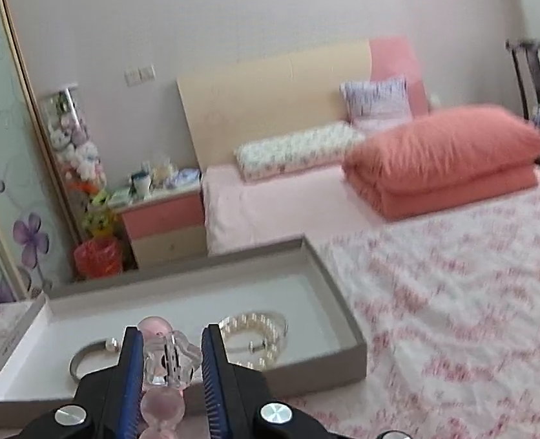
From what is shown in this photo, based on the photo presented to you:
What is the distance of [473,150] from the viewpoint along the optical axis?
116.7 cm

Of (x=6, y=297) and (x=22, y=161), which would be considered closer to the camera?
(x=6, y=297)

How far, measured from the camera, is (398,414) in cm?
23.1

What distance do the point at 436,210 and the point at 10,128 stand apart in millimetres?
1987

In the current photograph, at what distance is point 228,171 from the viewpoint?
216.3cm

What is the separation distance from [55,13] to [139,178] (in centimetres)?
115.7

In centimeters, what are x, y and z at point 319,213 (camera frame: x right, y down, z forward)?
(17.7, -2.1, 141.2)

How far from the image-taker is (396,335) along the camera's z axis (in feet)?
1.013

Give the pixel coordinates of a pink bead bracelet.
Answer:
(161, 420)

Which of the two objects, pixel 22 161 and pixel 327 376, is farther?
pixel 22 161

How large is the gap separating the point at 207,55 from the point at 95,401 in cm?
231.1

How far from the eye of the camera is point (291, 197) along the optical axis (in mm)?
1603

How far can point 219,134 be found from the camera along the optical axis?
2.209 meters

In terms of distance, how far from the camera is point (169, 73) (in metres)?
2.138

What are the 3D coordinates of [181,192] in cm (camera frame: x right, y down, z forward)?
(-44.9, -14.0, 199.3)

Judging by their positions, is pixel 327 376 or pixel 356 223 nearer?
pixel 327 376

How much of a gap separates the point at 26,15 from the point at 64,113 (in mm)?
739

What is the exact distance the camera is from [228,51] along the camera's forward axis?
2.157 metres
